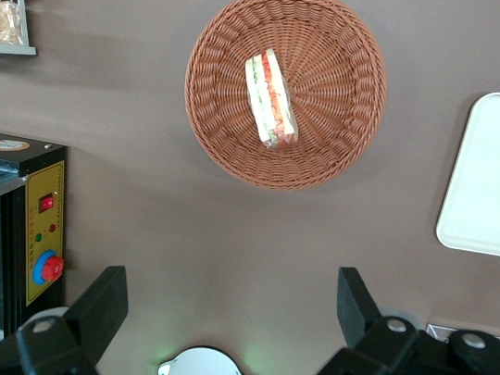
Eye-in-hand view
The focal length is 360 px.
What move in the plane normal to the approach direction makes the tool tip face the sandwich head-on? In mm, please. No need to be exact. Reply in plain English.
The sideways and vertical offset from the gripper's axis to the sandwich is 26 millimeters right and 76 millimeters up.

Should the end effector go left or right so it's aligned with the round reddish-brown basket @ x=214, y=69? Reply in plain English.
Relative to the end effector, the round reddish-brown basket falls on the left.

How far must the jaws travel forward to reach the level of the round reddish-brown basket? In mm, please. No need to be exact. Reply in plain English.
Counting only the direction the gripper points, the round reddish-brown basket is ahead of the jaw tips by 419 millimeters.

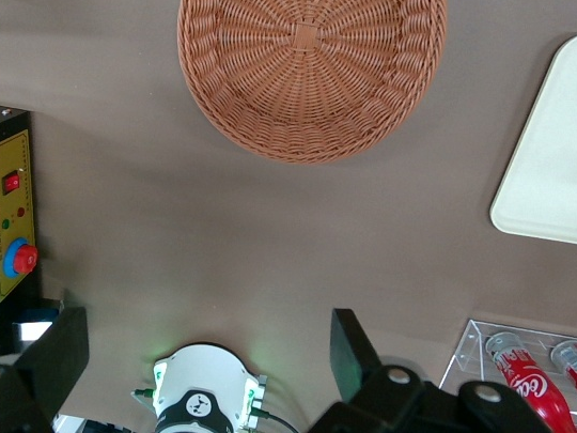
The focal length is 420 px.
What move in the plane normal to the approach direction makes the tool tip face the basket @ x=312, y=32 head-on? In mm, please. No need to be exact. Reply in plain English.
The sideways and vertical offset from the gripper's axis to the basket @ x=312, y=32 is 97 millimeters right and 173 millimeters up.

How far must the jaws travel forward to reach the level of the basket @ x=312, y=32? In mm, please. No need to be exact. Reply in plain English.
Counting only the direction the gripper points, the basket @ x=312, y=32 is ahead of the jaw tips by 364 millimeters.

